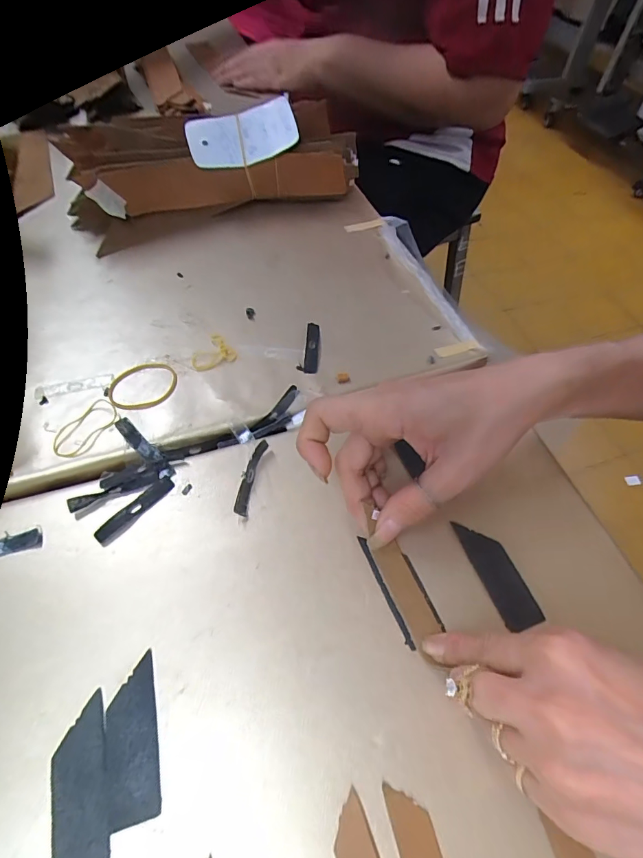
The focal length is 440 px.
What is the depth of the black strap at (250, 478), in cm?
28.0
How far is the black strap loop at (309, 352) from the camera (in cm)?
34.8
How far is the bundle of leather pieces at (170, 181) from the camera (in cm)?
44.6
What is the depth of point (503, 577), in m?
0.252
